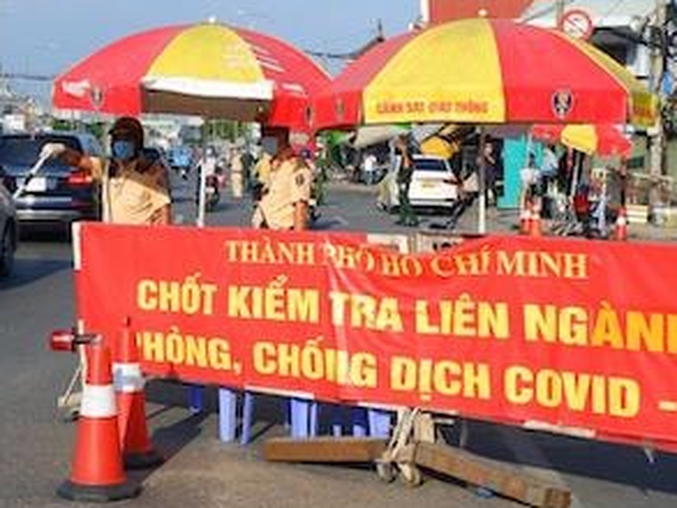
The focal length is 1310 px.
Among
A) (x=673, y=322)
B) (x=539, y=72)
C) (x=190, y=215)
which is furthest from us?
(x=190, y=215)

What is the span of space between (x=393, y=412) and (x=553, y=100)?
1913 mm

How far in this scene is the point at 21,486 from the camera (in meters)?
6.45

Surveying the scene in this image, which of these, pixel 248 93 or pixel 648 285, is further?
pixel 248 93

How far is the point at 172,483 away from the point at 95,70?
2.78m

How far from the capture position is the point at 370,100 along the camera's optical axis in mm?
7482

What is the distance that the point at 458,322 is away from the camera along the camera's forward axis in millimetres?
6654

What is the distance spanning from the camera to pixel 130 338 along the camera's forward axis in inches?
275

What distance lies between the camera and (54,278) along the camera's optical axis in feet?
52.7

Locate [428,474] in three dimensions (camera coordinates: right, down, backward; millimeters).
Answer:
(465, 1149, -7004)

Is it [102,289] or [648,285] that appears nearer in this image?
[648,285]

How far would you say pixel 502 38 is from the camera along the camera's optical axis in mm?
7447

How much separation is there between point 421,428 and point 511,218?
2863 cm

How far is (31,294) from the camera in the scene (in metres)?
14.4

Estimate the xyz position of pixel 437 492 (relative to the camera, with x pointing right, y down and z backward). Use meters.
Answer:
(0.49, 1.19, -6.72)

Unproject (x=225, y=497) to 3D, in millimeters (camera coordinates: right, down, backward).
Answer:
(-549, 1176, -6399)

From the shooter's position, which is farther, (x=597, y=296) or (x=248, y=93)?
(x=248, y=93)

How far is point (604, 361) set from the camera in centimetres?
632

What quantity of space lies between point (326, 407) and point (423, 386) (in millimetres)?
1499

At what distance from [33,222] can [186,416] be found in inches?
517

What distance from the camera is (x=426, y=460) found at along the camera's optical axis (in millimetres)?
6737

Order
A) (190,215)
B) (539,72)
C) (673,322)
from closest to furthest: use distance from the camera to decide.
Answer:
(673,322), (539,72), (190,215)

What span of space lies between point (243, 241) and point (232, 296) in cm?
32
